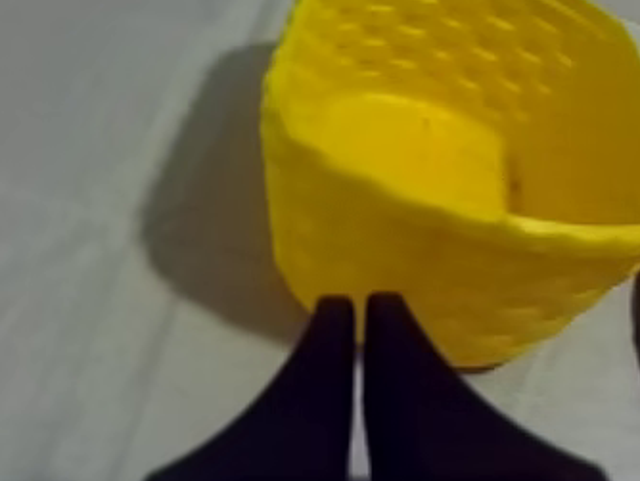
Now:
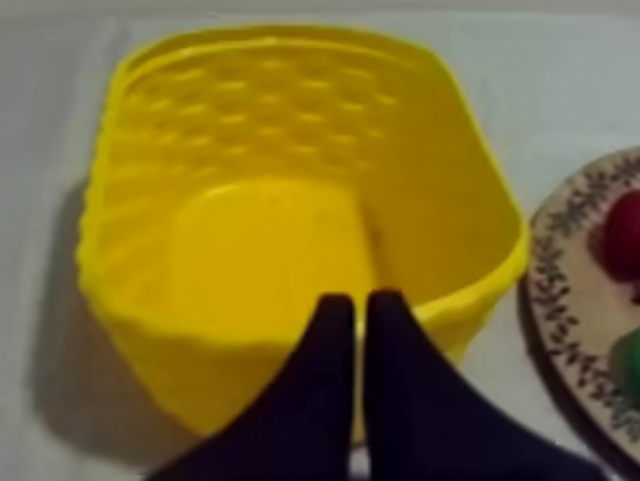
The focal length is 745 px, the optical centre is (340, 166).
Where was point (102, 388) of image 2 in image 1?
[215, 239]
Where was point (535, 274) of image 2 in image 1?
out of view
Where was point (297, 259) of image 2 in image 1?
[437, 183]
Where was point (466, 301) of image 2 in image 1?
[634, 238]
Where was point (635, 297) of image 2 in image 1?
out of view
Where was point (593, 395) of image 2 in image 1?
out of view
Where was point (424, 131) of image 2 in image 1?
[596, 96]
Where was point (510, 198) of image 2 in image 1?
out of view
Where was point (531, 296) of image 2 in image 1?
out of view
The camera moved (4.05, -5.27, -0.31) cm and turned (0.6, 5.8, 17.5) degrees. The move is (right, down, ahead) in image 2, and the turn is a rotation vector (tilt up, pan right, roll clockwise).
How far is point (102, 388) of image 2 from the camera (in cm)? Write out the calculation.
Match in image 1: (215, 239)
Lens distortion: too large to triangulate
Estimated depth ≈ 36.1 cm
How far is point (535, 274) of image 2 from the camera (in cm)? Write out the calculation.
Match in image 1: out of view, so can't triangulate
Estimated depth ≈ 43.4 cm
